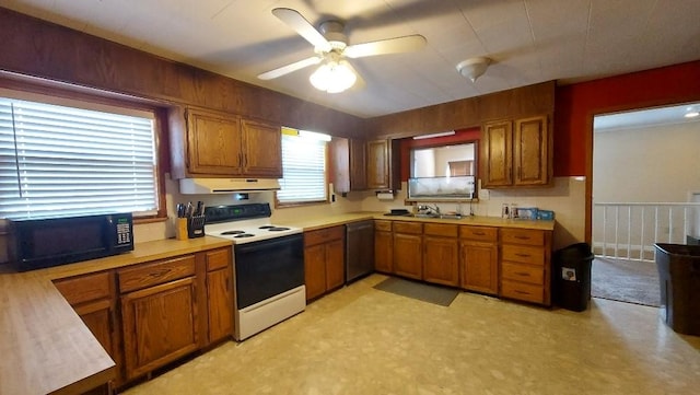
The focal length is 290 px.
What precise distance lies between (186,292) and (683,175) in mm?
7879

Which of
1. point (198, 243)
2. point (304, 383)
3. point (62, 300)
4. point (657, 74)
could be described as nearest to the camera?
point (62, 300)

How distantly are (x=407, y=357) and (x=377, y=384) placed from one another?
1.28ft

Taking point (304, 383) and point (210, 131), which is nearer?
point (304, 383)

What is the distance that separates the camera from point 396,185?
14.9 feet

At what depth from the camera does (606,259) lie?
4672 mm

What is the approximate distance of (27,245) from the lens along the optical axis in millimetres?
1728

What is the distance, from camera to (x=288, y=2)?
1.68m

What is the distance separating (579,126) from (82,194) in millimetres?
4801

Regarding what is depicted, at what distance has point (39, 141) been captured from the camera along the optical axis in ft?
6.65

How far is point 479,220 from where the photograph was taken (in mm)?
3520

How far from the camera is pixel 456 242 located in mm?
3498

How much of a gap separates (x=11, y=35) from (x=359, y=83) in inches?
87.2

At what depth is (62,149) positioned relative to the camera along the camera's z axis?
2.12 metres

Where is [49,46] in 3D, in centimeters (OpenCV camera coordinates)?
(-192, -96, 183)

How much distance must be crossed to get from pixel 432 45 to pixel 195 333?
115 inches

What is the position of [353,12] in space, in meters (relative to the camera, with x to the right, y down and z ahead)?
(0.02, -1.15, 1.78)

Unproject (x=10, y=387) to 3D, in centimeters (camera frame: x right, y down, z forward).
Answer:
(-83, 47, 71)

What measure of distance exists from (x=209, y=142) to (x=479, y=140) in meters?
3.30

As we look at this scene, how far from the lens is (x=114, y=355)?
6.09 feet

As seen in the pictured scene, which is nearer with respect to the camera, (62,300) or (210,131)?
(62,300)

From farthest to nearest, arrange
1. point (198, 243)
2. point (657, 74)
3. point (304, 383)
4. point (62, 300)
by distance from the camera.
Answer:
point (657, 74)
point (198, 243)
point (304, 383)
point (62, 300)

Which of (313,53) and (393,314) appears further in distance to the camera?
(393,314)
